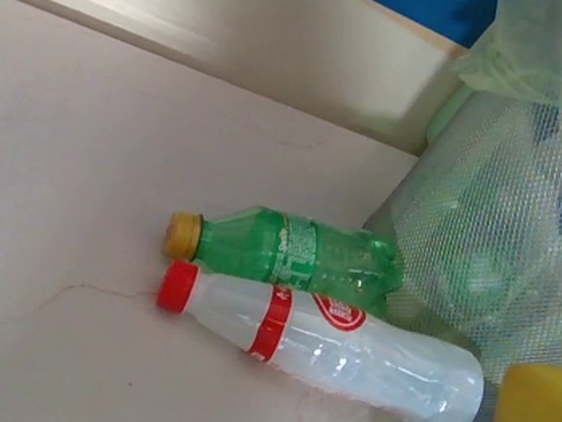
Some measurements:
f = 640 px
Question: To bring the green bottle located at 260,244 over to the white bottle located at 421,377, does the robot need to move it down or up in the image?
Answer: down

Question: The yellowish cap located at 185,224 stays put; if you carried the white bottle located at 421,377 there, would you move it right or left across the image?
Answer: left

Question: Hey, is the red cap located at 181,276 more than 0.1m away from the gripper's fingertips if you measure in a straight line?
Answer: Yes

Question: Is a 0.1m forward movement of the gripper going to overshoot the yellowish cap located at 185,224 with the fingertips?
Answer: No

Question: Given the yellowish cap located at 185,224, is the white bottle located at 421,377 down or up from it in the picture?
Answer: down

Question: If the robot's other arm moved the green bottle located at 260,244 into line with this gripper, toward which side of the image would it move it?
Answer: left

